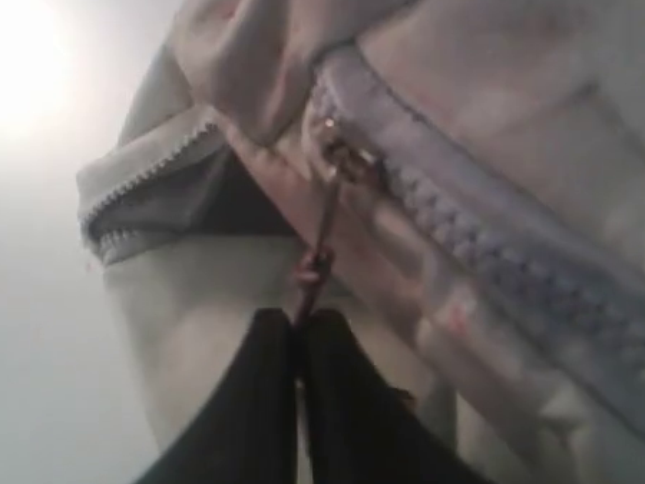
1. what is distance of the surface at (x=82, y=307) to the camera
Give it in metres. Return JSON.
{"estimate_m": 0.24}
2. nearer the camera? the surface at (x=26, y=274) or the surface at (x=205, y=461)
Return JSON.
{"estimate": "surface at (x=205, y=461)"}
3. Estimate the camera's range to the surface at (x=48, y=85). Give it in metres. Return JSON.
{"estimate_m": 0.30}
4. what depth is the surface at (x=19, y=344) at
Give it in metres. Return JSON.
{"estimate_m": 0.25}
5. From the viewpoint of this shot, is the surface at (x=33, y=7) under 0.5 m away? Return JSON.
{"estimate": true}
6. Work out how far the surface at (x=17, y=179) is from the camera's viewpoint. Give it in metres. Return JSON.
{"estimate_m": 0.28}
